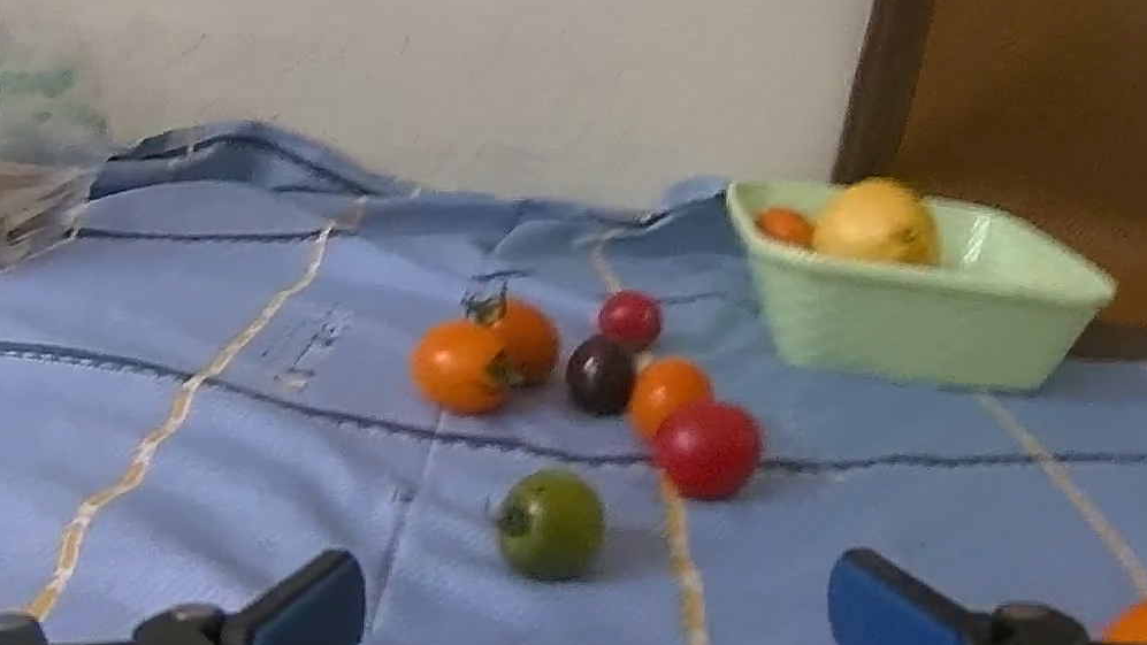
Dragging a cursor across the photo from the right edge to the left edge, which would it pass first, the big yellow fruit at (877, 219) or the green fruit at (551, 520)?
The big yellow fruit.
If I tell someone to run a cable straight from the camera to one object, which needs less cable, the green fruit at (551, 520) or the big yellow fruit at (877, 219)?
The green fruit.
In a horizontally flipped copy of this image, which side of the big yellow fruit at (877, 219) would the dark fruit at (602, 375) be on, left or right?
Right.
With only the camera's flash as light, would the big yellow fruit at (877, 219) receive less flash light than the red fruit at (704, 447)?
Yes.
